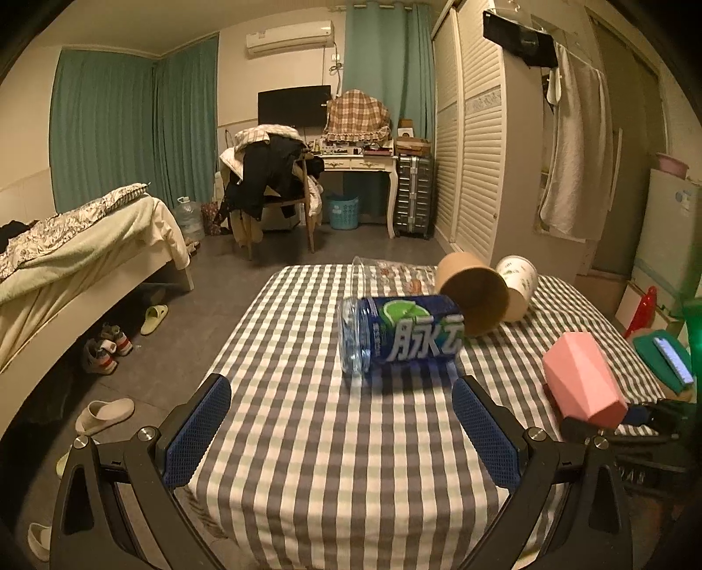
- If sunlight bounced off a mirror at the blue-labelled bottle at 378,329 and landed on the white printed cup at 517,272, which way in the frame would the reflected light travel, left or right? Return JSON.
- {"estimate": "right"}
- If you stood facing the lens, would the white printed cup at 517,272 be on your right compared to the blue-labelled bottle at 378,329? Return JSON.
- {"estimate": "no"}
- If this photo were printed and then turned round through a half circle, which side would the brown paper cup at 476,287 be on, left or right? Return JSON.
- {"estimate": "left"}
- Which side of the frame should the arm head for if it wants to avoid the brown paper cup at 476,287: left or right? Return JSON.
- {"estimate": "left"}
